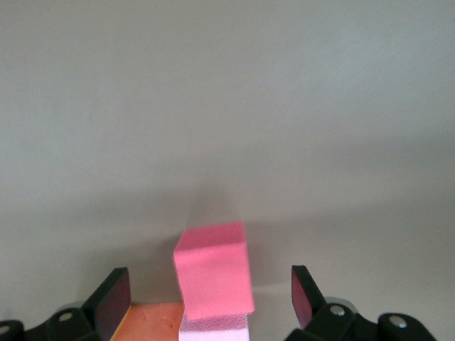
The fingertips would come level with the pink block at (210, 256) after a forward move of 5.0 cm.
